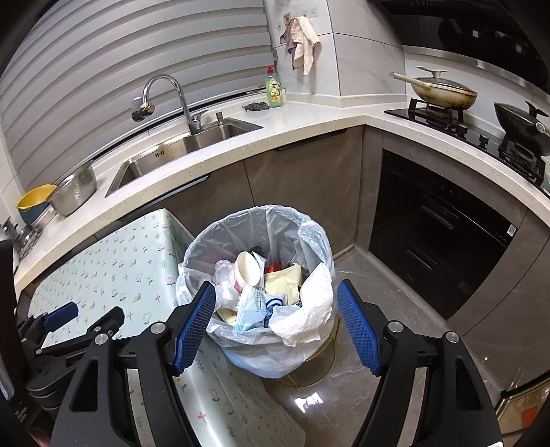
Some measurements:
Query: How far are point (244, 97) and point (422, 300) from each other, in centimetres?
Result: About 141.2 centimetres apart.
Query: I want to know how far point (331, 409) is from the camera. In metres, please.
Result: Close to 0.621 metres.
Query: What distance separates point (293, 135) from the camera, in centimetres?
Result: That's 60.3 centimetres.
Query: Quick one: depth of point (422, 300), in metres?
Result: Somewhere near 0.837 metres.
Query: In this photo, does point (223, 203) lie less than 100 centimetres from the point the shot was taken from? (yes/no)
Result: yes
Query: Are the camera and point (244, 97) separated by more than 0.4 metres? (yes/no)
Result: yes
